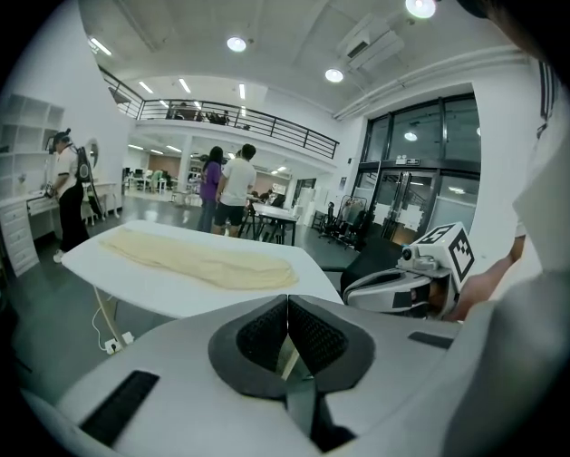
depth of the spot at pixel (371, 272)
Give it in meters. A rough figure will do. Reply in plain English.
Roughly 0.8 m.
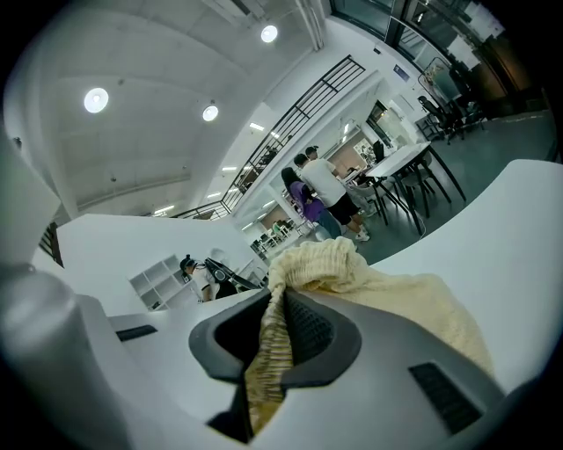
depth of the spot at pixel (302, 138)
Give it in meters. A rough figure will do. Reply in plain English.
Roughly 3.9 m.
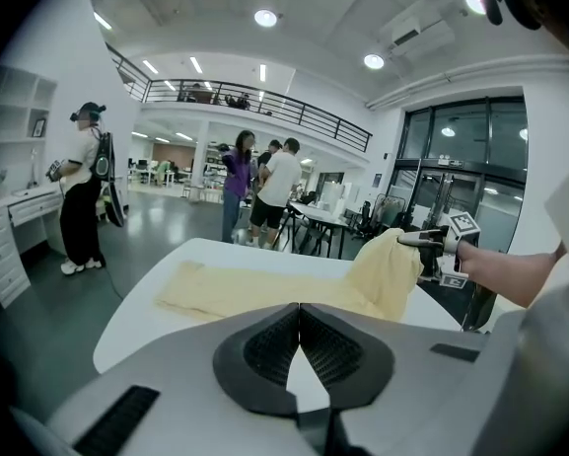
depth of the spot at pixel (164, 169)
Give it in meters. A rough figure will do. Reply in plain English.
Roughly 5.6 m.
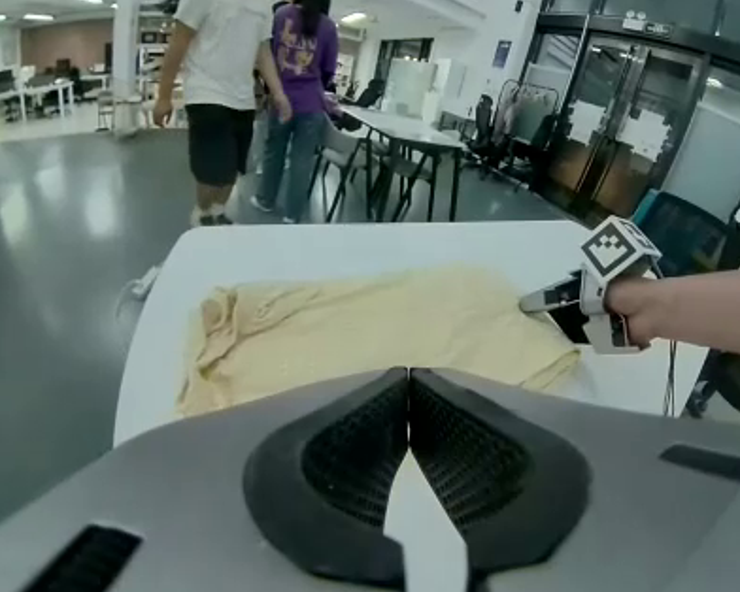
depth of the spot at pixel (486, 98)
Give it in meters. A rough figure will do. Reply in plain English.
Roughly 3.1 m.
